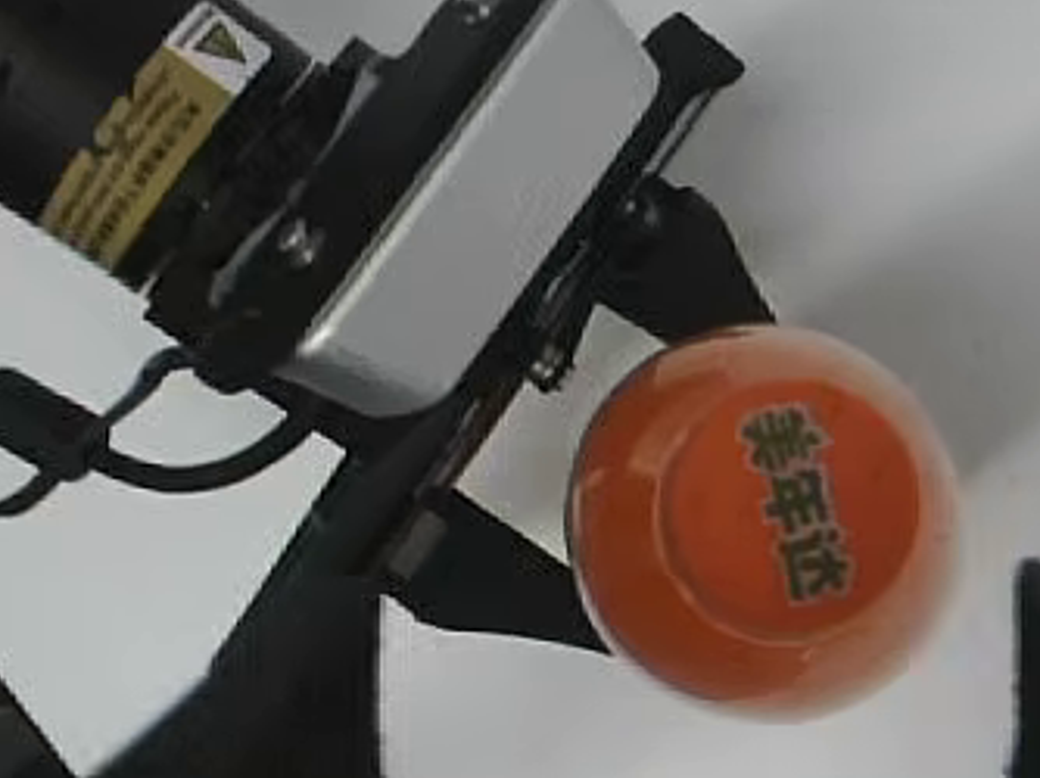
Longest visible extent of the label seen at (x=110, y=191)? 5.0 cm.
I need the actual distance from the label seen at (x=110, y=191) to the orange cap seen at (x=761, y=487), not the on-screen one. 15.4 cm.
Give me the depth of the orange cap. 17.1 cm.
